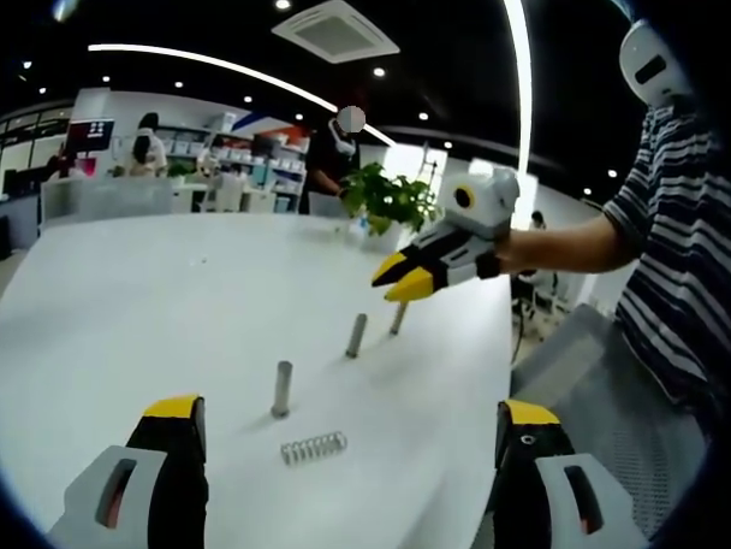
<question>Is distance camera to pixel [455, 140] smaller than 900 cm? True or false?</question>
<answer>True.</answer>
